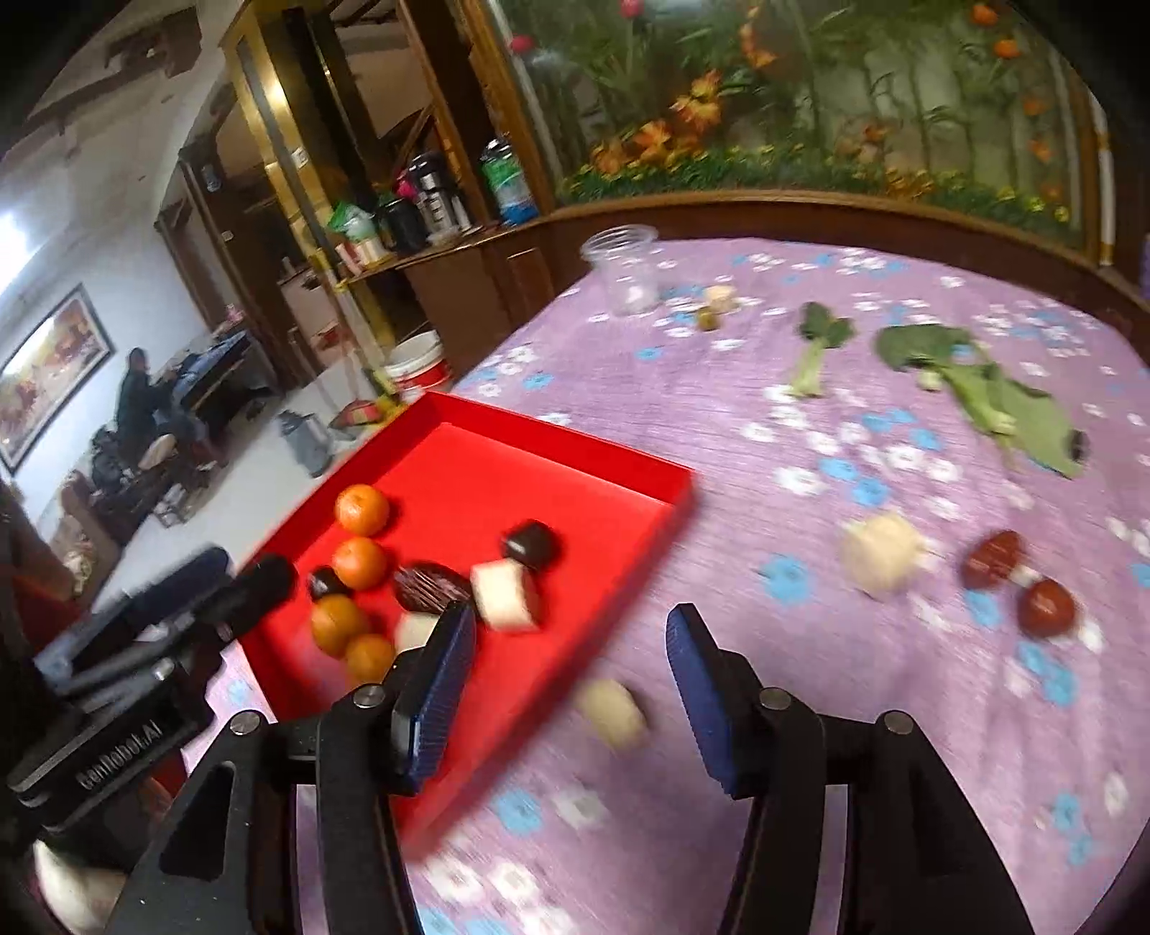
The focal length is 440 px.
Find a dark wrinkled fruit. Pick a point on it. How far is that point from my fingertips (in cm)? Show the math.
Where the fingertips would meet: pixel (571, 618), depth ≈ 12.9 cm
Dark wrinkled fruit: pixel (425, 585), depth ≈ 21.1 cm
Ahead = object depth − fingertip depth = 21.1 − 12.9 = 8.2 cm
Right of the fingertips ≈ -7.3 cm
Down from the fingertips ≈ 0.8 cm
Distance = √(ahead² + right² + down²) = √(8.2² + (-7.3)² + 0.8²) = 11.0 cm
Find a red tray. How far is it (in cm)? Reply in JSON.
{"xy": [461, 469], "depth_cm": 31.2}
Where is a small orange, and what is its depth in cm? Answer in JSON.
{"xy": [357, 559], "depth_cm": 24.2}
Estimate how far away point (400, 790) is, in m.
0.062
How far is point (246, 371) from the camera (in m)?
3.040
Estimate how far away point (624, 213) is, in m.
1.125
